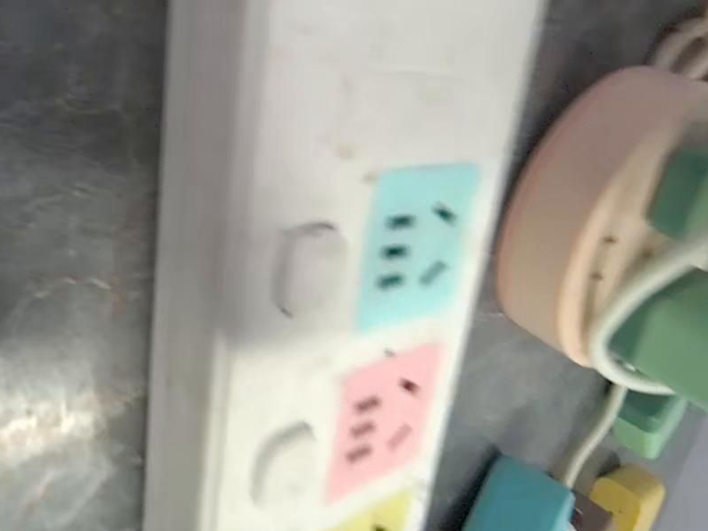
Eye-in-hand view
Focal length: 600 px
<question>Can you estimate how far the point at (47,157) is from the point at (509,113)? In mm, please.</question>
<answer>about 97 millimetres</answer>
<question>How far is the point at (147,197) from where the picture was taken? In mm, please.</question>
<answer>about 115 millimetres</answer>
<question>Tell me how far into the scene the point at (509,113) sits, measured from the camera. In mm, please.</question>
<answer>about 139 millimetres</answer>
<question>What's the distance from my viewpoint to the point at (250,11)? In mm, please.</question>
<answer>about 89 millimetres</answer>
<question>In terms of distance to the camera, which is greater: the point at (116,367) or the point at (593,508)?</question>
<answer>the point at (593,508)</answer>
